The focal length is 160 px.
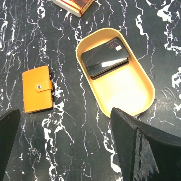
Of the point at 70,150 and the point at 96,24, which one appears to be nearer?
the point at 70,150

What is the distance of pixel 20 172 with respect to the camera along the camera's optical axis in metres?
0.358

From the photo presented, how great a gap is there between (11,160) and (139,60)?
0.373 m

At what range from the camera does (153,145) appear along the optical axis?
0.248ft

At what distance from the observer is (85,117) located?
356mm

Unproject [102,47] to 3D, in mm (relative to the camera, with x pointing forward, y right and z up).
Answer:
(357, 25, 91)

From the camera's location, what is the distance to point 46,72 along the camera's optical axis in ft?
1.249

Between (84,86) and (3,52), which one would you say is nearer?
(84,86)

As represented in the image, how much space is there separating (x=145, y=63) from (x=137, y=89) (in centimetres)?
6.2

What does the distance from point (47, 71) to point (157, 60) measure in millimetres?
242

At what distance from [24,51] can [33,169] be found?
1.002 feet

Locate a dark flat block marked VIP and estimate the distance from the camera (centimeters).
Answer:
[105,57], 35.0 centimeters

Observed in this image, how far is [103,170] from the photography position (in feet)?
1.060

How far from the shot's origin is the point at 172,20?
14.36 inches

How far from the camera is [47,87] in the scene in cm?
36.9

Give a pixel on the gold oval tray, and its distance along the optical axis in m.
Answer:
(123, 84), 0.350 m

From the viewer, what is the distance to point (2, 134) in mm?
104

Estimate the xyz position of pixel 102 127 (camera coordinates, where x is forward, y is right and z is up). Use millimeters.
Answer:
(344, 24, -76)
